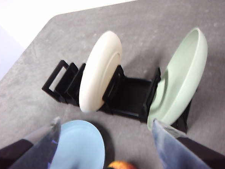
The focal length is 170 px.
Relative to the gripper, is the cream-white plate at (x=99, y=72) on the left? Yep.
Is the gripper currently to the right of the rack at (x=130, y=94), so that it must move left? Nope.
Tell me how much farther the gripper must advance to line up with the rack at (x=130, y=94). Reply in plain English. For the fingertips to be even with the rack at (x=130, y=94), the arm must advance 0.306 m.
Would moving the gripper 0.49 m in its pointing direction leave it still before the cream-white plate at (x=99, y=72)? Nope.
